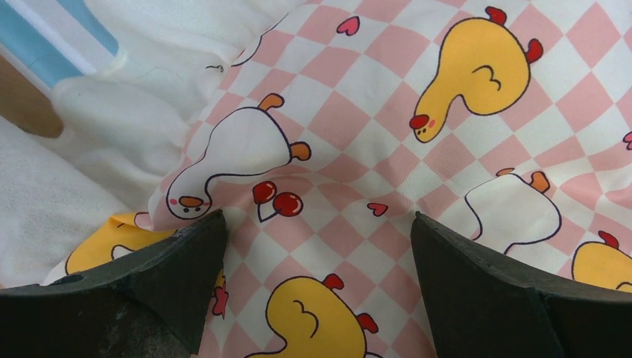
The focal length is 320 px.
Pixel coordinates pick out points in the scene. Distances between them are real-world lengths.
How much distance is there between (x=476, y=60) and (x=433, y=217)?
0.211 feet

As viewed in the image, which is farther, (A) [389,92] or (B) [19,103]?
(B) [19,103]

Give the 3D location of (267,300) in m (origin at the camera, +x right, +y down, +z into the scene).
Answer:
(-0.023, 0.049, 0.132)

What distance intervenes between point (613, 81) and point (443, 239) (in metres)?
0.09

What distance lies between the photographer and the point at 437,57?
0.11 metres

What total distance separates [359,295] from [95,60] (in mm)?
196

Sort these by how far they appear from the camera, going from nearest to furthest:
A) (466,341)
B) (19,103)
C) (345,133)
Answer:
1. (466,341)
2. (345,133)
3. (19,103)

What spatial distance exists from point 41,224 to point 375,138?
0.483 feet

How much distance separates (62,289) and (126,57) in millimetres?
174

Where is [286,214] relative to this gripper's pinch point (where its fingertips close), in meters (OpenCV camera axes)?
(-0.013, -0.004, -0.014)

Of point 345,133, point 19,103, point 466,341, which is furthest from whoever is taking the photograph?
point 19,103

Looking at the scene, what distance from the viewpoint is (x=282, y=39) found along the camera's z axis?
12.5 centimetres

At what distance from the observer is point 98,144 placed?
0.18m

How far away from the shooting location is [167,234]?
0.438ft

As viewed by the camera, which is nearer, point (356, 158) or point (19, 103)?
point (356, 158)

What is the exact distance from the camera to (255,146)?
116mm

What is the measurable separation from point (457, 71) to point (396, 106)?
25 millimetres

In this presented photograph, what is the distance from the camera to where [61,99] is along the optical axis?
6.79 inches

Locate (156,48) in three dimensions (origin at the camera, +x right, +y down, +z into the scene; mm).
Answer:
(-100, -81, 194)

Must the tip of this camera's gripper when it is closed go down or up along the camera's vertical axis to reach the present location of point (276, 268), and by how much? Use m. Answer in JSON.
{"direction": "down", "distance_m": 0.018}

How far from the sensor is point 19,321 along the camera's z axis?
0.155 feet

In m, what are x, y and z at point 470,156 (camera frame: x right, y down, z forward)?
(0.059, -0.010, 0.128)

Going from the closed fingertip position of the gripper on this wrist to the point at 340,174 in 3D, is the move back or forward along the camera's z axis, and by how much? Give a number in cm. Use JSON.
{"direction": "back", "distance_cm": 2.2}

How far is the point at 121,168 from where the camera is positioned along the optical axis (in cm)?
17.9

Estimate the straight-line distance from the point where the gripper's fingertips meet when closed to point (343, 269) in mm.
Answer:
26

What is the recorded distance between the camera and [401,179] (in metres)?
0.13

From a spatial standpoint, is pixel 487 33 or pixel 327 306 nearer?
pixel 487 33
